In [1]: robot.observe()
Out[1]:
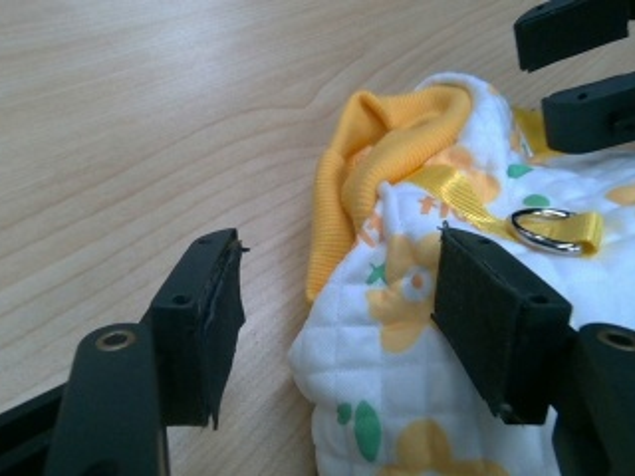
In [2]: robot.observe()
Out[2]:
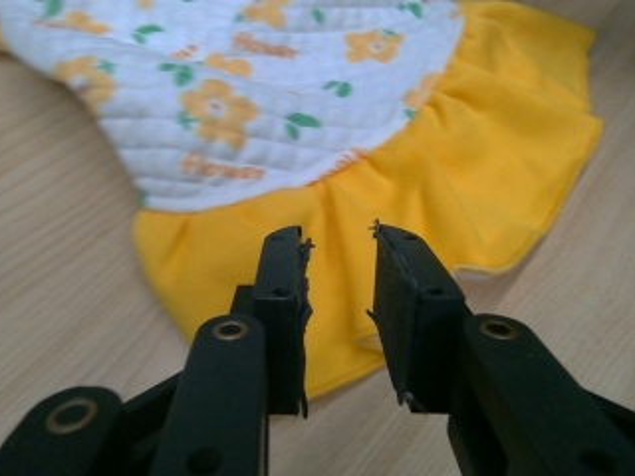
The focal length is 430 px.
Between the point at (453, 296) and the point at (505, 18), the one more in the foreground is the point at (453, 296).
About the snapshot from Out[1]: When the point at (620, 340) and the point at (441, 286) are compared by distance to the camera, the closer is the point at (620, 340).
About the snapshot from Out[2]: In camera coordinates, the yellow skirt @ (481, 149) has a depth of 196 mm.
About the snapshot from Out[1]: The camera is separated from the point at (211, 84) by 202 mm.
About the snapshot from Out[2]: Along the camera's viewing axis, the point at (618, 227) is 185 mm out.
